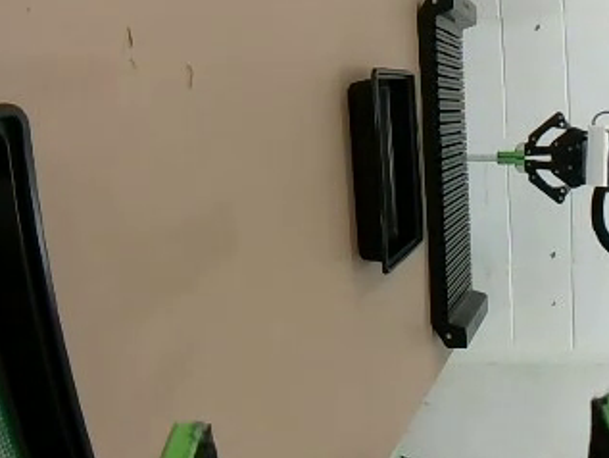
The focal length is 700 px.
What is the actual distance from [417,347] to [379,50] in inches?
14.40

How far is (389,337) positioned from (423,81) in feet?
1.086

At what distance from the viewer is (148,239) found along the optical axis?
35.5 cm

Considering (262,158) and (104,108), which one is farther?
(262,158)

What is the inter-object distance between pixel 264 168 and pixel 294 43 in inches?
4.25

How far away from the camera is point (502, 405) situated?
2.078m

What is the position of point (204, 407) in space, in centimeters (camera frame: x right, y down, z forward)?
(-6.1, 10.5, 40.2)

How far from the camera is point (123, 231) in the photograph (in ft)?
1.103

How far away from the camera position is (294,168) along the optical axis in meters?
0.517

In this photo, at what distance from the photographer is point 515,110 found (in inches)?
77.93

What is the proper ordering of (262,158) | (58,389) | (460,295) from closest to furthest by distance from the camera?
(58,389)
(262,158)
(460,295)

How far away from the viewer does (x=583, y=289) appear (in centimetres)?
197.5

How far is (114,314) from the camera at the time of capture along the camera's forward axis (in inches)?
12.92

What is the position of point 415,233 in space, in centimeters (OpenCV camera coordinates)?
(11.9, 0.5, 73.7)

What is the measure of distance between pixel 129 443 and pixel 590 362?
6.259 ft

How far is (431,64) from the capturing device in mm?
851

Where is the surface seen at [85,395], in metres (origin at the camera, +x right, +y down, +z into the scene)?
(-0.103, 0.076, 0.308)

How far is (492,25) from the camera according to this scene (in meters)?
1.961

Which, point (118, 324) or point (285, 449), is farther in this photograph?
point (285, 449)

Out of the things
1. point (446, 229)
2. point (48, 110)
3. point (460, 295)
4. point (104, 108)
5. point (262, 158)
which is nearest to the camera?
point (48, 110)

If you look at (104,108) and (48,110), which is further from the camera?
(104,108)

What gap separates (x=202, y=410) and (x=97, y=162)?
163 mm

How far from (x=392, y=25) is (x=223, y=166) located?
15.55 inches
